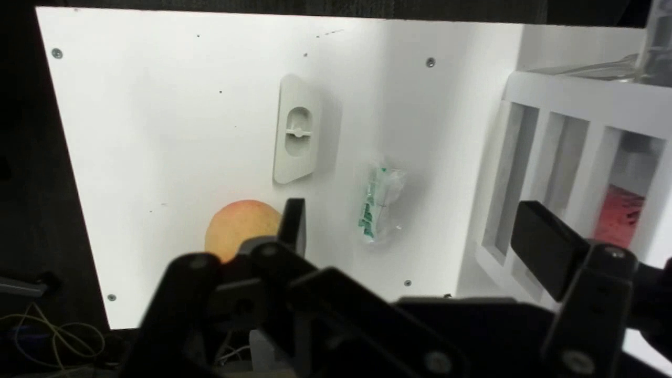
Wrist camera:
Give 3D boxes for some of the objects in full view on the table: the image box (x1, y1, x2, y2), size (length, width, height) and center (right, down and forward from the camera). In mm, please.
- white plastic handle: [274, 75, 321, 184], [87, 35, 16], [-33, -50, 330] mm

